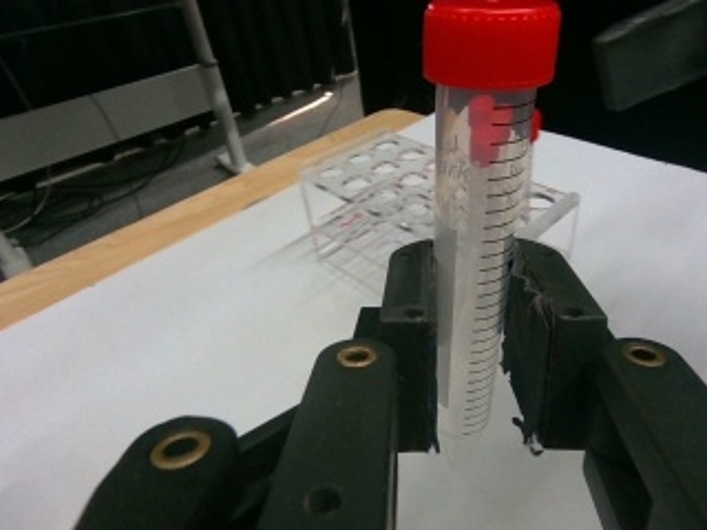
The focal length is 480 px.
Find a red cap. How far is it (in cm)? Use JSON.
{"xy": [489, 38], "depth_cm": 6.4}
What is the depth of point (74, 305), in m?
0.321
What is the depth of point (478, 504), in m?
0.206
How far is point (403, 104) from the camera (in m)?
1.502
